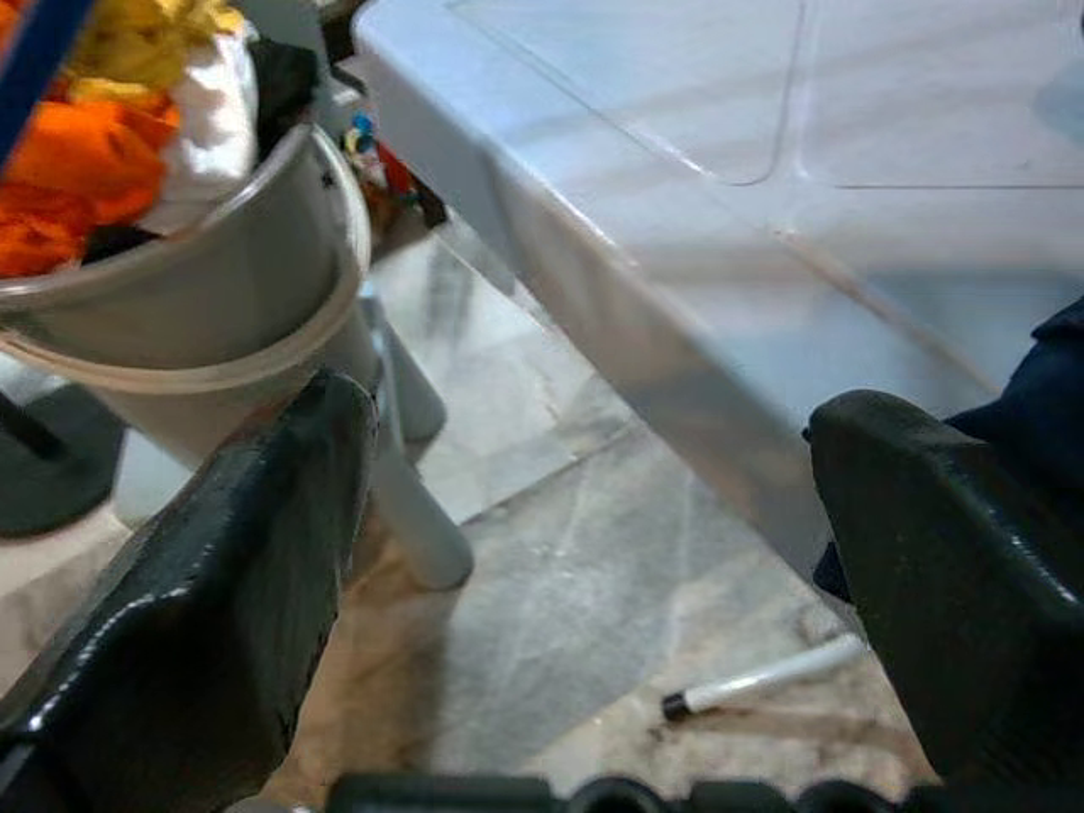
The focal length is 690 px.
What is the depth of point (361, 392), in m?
0.098
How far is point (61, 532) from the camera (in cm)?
99.3
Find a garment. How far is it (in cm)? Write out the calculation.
Location: (209, 160)
Edges: (180, 130), (257, 149)
Apparent span = sqrt((257 - 180)^2 + (149 - 130)^2) = 79 px
True span ≈ 5.2 cm
Depth = focal length * true span / apparent span = 690 * 5.2 / 79 = 45.4 cm
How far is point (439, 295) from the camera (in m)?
1.215
